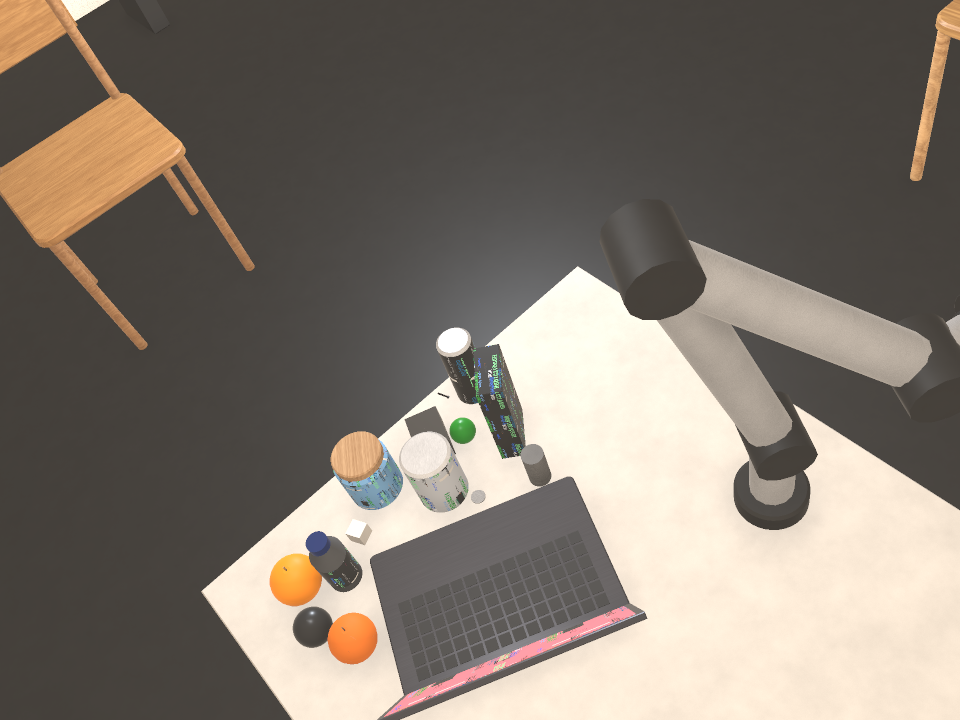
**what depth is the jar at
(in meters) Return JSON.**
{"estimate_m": 1.25}

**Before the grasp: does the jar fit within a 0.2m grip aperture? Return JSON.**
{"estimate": true}

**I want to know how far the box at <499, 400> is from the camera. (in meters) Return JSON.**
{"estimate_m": 1.21}

